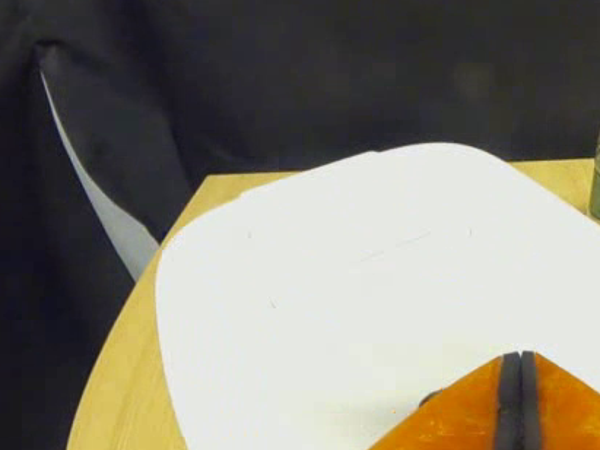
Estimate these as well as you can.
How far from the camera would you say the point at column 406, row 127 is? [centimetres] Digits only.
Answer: 64.4
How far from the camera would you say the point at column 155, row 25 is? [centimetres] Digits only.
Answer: 68.5
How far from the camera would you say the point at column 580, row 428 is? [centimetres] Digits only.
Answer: 8.9
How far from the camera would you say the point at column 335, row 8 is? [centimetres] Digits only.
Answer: 54.5
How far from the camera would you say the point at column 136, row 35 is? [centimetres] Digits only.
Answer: 72.9
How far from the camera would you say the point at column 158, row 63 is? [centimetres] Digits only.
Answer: 75.1
